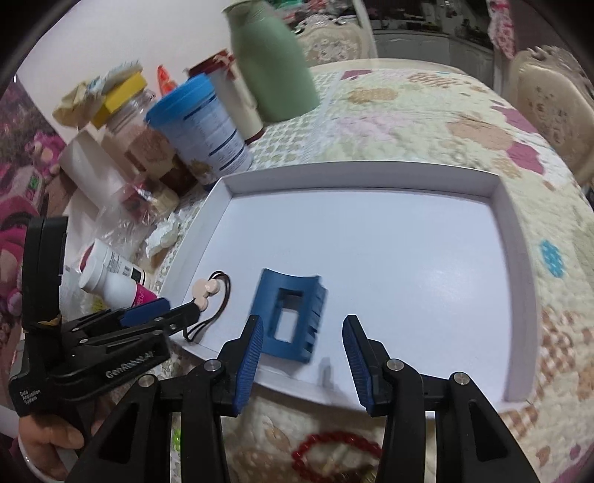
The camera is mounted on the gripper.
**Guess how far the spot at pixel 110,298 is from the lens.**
0.188 meters

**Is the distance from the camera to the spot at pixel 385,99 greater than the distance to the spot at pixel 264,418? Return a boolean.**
True

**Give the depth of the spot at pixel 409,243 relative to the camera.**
0.185 meters

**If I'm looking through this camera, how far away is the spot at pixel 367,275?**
0.184 meters

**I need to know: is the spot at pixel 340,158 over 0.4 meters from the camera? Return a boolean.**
False

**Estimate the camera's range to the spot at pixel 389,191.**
0.219 meters

